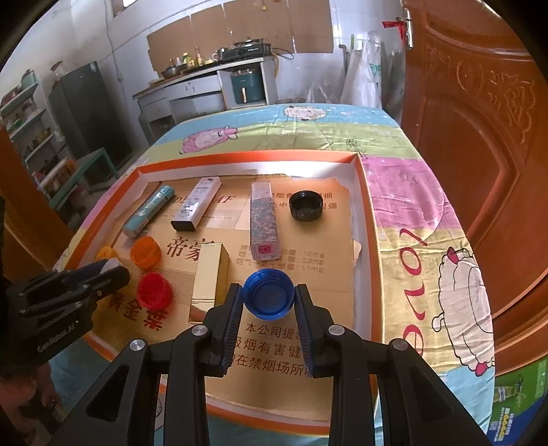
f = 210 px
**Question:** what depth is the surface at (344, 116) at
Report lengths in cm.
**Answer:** Approximately 35 centimeters.

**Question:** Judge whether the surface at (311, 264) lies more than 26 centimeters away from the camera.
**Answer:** no

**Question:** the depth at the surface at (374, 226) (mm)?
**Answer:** 130 millimeters or so.

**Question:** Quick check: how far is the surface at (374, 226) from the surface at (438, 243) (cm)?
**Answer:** My estimate is 9 centimeters.

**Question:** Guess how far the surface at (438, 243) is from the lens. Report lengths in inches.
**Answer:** 6 inches.

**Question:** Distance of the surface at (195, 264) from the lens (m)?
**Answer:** It's roughly 0.17 meters from the lens.

